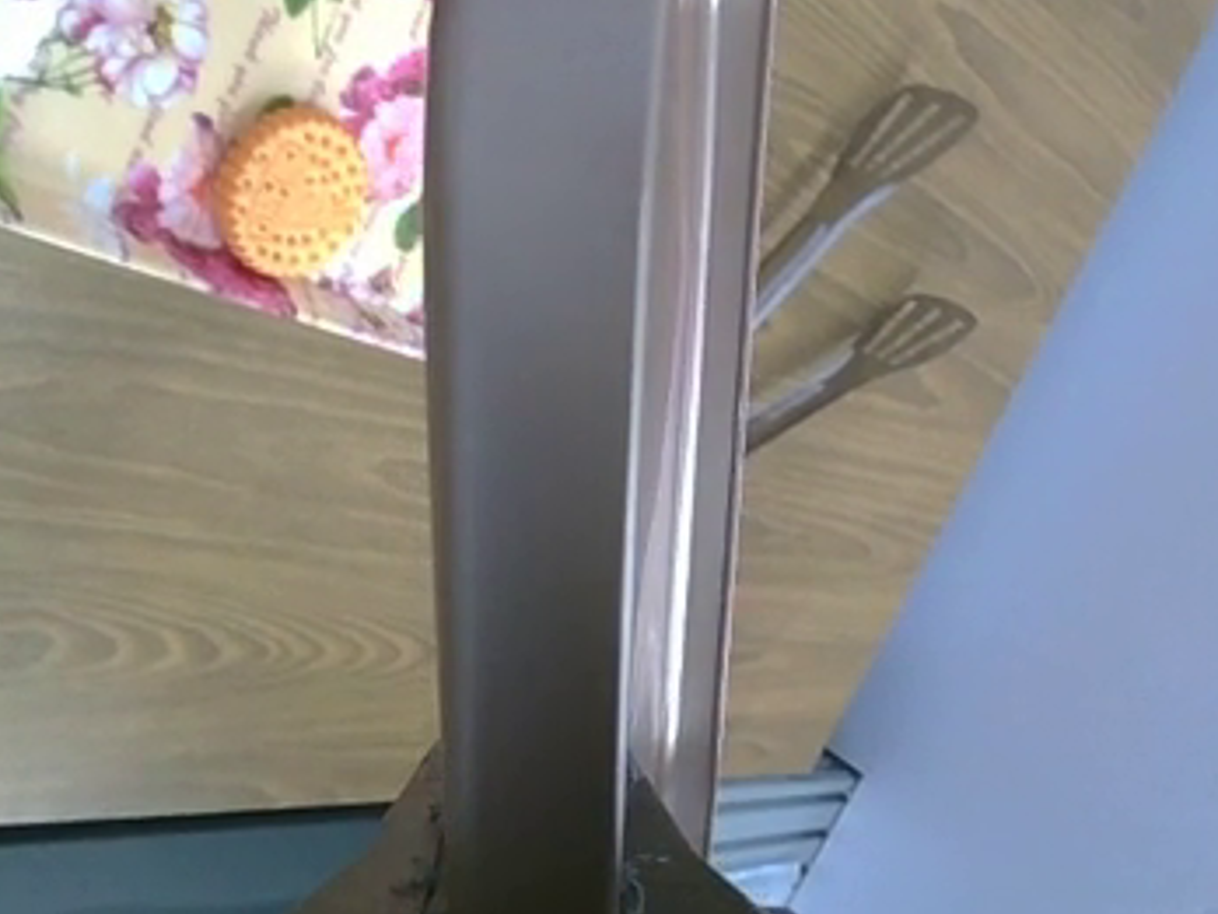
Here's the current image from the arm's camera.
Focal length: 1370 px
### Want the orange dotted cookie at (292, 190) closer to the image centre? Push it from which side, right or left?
left

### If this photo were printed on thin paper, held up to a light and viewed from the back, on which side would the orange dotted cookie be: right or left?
right

